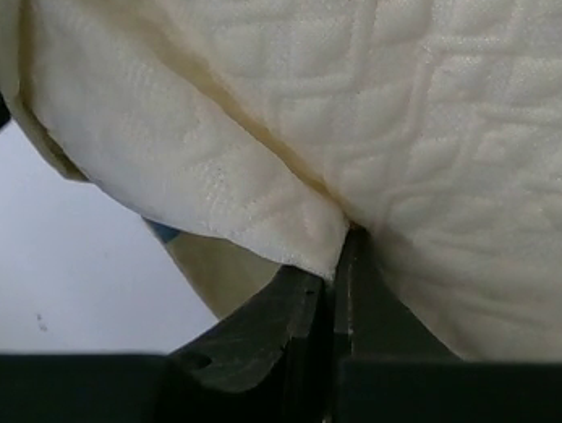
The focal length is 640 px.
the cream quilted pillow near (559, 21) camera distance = 88 millimetres.
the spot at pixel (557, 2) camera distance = 87 millimetres.
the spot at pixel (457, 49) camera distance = 99 millimetres.
